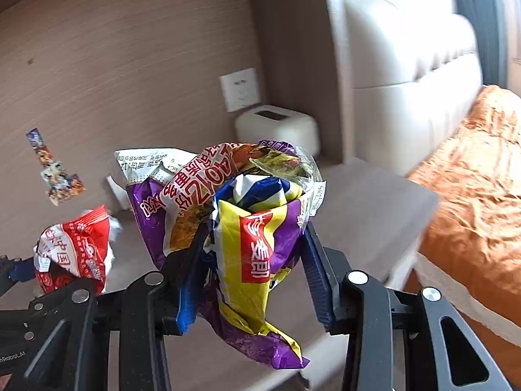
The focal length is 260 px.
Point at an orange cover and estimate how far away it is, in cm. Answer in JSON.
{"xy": [469, 239], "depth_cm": 49.7}
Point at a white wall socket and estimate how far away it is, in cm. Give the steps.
Position in the image: (239, 86)
Edge pixels: (237, 71), (245, 107)
Size in pixels = √((245 - 237)² + (107 - 71)²) = 37 px
Actual size ≈ 8.4 cm
Distance = focal length · actual size / size in pixels = 260 · 8.4 / 37 = 59.0 cm
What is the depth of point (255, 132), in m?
0.508
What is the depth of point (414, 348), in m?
0.050
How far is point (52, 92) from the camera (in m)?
0.339
